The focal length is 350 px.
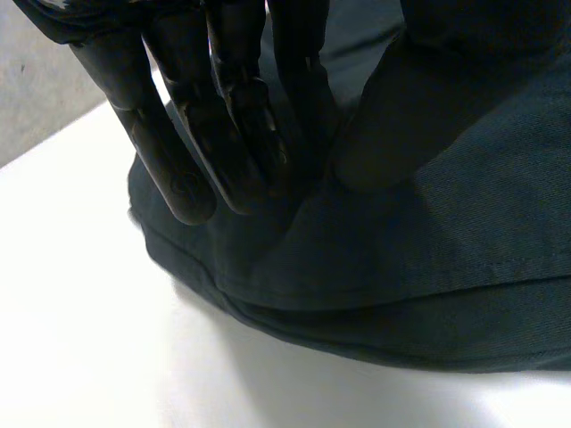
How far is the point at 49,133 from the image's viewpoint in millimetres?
588

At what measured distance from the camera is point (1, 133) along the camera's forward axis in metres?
0.555

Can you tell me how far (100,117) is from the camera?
1.810 feet

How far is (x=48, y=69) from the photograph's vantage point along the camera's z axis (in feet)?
1.814

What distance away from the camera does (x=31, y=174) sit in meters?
0.480

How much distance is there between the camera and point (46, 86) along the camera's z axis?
0.561 metres

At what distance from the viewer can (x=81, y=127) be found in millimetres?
550

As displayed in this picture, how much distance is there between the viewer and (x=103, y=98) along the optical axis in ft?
1.997
